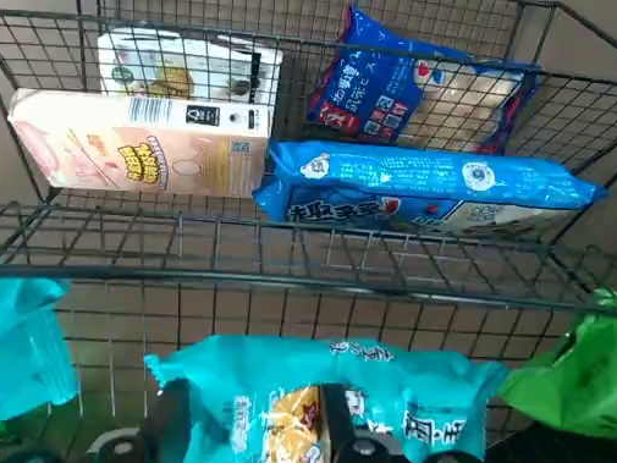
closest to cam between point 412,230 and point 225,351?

Measured from the camera, the closer of point 412,230 and point 225,351 is point 225,351.

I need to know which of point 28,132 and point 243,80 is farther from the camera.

As for point 28,132 and point 243,80, the farther away is point 243,80.

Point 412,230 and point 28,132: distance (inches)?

The vector from point 412,230 to point 28,132 has a length of 10.2 inches.

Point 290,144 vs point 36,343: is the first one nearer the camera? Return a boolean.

false

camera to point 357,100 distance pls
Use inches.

In camera coordinates, point 357,100 has a depth of 17.1 inches.

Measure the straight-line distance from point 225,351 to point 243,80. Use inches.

The direct distance between point 225,351 and point 243,80 works out to 12.2 inches.

